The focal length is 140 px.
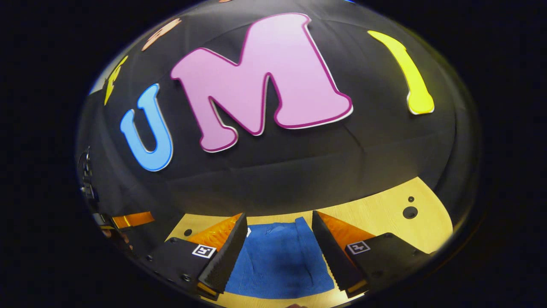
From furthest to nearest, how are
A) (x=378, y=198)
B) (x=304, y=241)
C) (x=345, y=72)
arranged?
(x=378, y=198) > (x=304, y=241) > (x=345, y=72)

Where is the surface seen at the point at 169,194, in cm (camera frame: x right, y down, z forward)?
(-49.8, 20.1, 48.1)

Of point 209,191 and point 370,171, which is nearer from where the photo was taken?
point 370,171

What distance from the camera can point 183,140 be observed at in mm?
313

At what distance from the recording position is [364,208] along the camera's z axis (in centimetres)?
33.8

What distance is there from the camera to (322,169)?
0.320m

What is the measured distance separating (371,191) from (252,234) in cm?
42.9

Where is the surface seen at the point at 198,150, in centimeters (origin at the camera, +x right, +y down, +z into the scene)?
(-20.7, -2.0, 32.7)

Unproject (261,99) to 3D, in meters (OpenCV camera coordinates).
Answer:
(-0.026, -0.126, 0.239)

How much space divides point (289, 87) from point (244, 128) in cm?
13.3

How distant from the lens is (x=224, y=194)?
16.37 inches

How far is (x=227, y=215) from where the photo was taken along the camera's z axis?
0.508m

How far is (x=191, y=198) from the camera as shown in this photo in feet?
1.528

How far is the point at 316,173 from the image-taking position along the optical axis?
0.329 m

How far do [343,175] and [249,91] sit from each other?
1.038ft

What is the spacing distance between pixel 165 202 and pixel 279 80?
814mm

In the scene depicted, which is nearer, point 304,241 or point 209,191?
point 304,241

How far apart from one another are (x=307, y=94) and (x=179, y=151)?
37.8 centimetres

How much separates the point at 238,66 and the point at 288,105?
0.452 feet

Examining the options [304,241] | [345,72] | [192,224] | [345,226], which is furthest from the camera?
[192,224]

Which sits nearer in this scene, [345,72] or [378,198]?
[345,72]

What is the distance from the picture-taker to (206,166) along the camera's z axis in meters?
0.353

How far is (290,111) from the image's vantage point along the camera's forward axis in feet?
0.803
